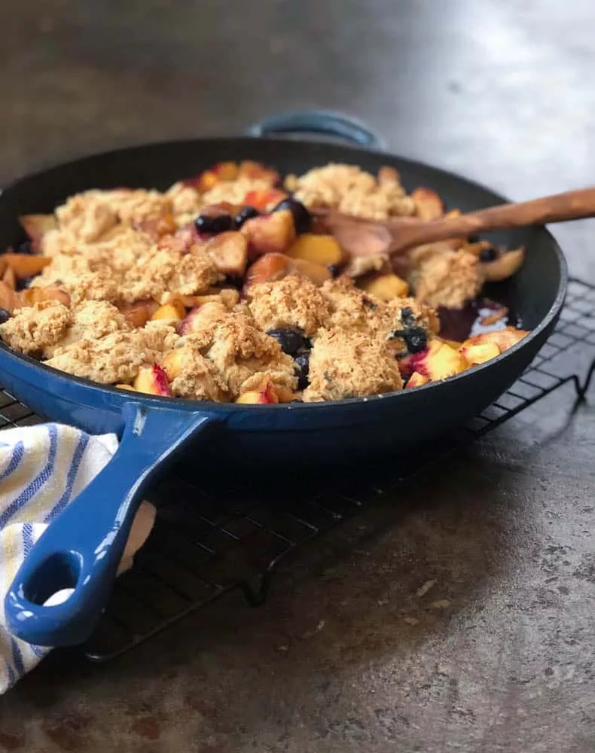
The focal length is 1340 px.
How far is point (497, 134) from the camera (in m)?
1.265
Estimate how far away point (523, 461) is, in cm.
69.7
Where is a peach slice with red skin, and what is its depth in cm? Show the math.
Location: (282, 269)
Edges: (246, 272), (328, 269)
Apparent size = √((328 - 246)² + (272 - 269)²) = 82 px
Actual size ≈ 4.4 cm
Distance from the camera = focal length × actual size / apparent size = 1340 × 4.4 / 82 = 71.9 cm
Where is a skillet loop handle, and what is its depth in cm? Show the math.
Location: (318, 126)
Edges: (248, 128), (383, 140)
Apparent size = √((383 - 248)² + (140 - 128)²) = 136 px
Actual size ≈ 9.4 cm
Distance from the camera = focal length × actual size / apparent size = 1340 × 9.4 / 136 = 92.6 cm
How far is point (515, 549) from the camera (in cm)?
63.8
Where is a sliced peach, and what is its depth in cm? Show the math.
Location: (497, 338)
Edges: (462, 343), (528, 333)
Apparent size = √((528 - 462)² + (343 - 333)²) = 67 px
Actual size ≈ 3.4 cm
Distance from the camera = focal length × actual size / apparent size = 1340 × 3.4 / 67 = 68.0 cm
